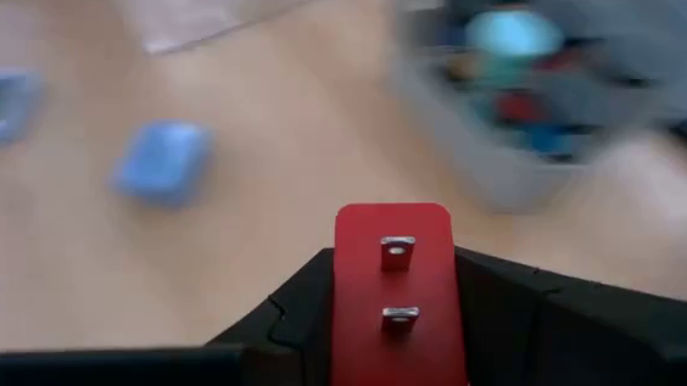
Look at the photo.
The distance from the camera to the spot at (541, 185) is twenty-seven centimetres.
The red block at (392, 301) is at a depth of nine centimetres.
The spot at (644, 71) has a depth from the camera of twenty-five centimetres.
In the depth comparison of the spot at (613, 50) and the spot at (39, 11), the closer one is the spot at (613, 50).
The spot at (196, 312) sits twenty-six centimetres from the camera.
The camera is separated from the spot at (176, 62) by thirty-seven centimetres.
